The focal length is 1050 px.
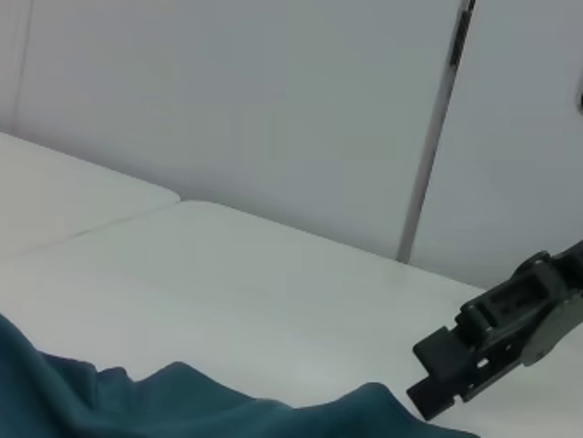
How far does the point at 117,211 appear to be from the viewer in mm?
825

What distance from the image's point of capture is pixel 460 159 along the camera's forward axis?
834 millimetres

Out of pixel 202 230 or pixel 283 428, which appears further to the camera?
pixel 202 230

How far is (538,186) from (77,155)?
41.3 centimetres

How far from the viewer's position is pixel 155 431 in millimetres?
445

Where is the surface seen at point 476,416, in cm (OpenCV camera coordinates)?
(10.3, 11.0, 59.4)

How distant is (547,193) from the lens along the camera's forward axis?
0.817 metres

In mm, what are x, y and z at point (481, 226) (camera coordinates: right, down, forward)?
(150, 6, 840)

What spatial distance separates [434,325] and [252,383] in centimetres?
19.5

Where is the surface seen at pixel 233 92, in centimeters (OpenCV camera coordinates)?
(-4.9, -10.7, 89.2)

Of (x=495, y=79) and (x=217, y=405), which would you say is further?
(x=495, y=79)

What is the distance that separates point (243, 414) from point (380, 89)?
1.356 ft

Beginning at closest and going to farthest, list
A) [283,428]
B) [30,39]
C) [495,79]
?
1. [283,428]
2. [495,79]
3. [30,39]

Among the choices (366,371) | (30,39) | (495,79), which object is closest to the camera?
(366,371)

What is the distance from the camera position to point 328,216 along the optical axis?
0.884 m

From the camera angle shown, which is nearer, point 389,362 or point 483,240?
point 389,362

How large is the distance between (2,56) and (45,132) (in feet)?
0.266

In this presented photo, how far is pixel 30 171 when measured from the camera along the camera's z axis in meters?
0.877

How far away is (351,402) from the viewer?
0.494 m

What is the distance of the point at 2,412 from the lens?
1.522 feet

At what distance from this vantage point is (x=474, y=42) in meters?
0.812

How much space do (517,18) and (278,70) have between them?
19.8 centimetres

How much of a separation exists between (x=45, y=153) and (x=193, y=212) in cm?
16.2
